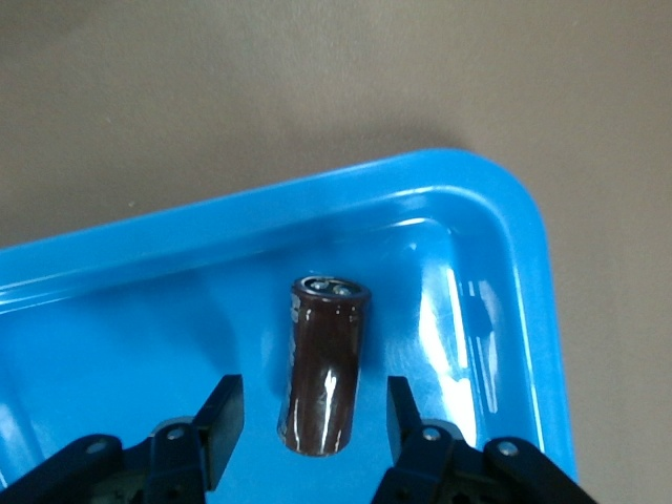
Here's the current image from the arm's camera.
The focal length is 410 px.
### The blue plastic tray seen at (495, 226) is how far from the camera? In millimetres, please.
134 millimetres

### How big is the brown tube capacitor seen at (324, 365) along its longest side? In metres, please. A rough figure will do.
0.06 metres

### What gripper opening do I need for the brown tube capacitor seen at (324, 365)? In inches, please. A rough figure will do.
1 inch

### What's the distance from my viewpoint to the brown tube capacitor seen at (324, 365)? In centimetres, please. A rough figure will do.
14 centimetres

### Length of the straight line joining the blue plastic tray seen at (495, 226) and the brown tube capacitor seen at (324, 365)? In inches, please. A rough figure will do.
3 inches

